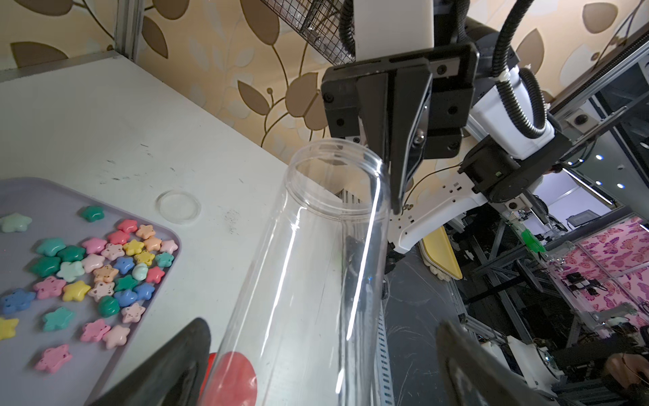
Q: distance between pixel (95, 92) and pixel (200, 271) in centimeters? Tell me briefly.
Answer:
Roughly 41.3cm.
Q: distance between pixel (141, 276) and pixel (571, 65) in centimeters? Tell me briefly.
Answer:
Roughly 99.6cm.
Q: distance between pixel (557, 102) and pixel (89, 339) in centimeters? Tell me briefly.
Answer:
Roughly 103.8cm.
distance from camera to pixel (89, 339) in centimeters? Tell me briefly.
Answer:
Maybe 25.6cm.
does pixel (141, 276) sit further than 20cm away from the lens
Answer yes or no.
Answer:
Yes
